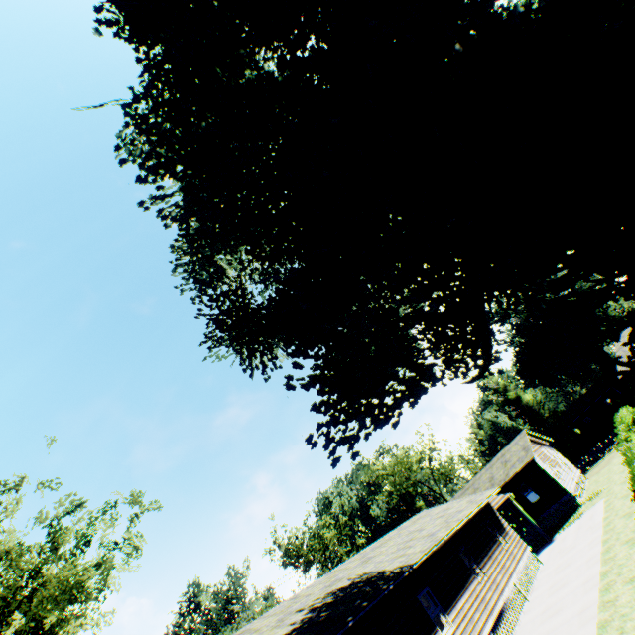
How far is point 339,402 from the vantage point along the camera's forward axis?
1254cm

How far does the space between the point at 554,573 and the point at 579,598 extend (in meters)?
5.93

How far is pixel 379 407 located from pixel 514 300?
5.40 metres

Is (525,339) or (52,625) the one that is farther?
(525,339)

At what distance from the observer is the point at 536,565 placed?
2181cm

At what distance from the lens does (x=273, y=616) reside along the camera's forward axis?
44.9 feet

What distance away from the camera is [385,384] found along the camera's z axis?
39.1 feet

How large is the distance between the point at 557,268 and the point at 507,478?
28280 mm

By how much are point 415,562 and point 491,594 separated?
6.57m

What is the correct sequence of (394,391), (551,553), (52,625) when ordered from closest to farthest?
1. (394,391)
2. (52,625)
3. (551,553)

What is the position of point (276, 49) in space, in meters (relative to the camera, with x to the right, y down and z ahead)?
(-1.22, -7.92, 9.38)

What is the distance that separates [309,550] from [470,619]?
1950 inches

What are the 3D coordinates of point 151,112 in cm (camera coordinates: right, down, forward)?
(-645, -796, 1233)

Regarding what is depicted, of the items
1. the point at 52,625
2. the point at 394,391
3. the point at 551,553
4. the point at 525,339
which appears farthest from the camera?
the point at 525,339

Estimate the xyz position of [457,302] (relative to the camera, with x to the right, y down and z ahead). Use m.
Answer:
(4.81, -0.53, 10.87)

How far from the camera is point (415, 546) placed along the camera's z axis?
52.5ft

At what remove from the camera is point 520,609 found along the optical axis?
675 inches

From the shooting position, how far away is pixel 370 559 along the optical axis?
17.1m

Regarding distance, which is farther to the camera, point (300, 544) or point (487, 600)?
point (300, 544)

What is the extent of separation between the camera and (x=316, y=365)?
11.6m

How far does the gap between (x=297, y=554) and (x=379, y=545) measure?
47.4 m

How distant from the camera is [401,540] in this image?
18.7m

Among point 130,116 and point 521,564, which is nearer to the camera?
point 130,116
